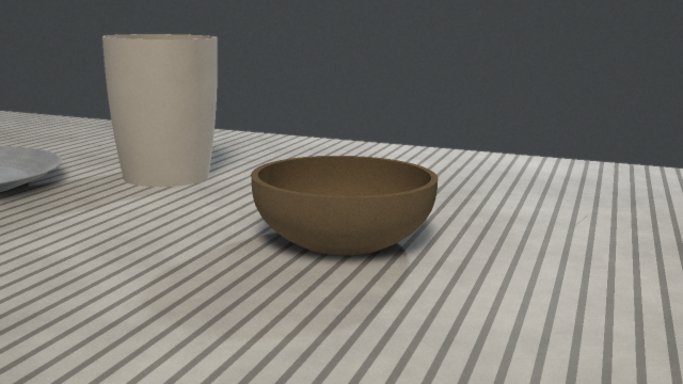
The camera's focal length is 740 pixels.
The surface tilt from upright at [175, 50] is 1 degree.
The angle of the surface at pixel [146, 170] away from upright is 9 degrees.
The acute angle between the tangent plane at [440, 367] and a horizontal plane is 0 degrees.
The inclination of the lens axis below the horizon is 14 degrees.
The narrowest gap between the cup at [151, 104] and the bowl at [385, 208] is 11.7 cm.
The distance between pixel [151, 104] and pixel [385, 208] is 23.4 cm.
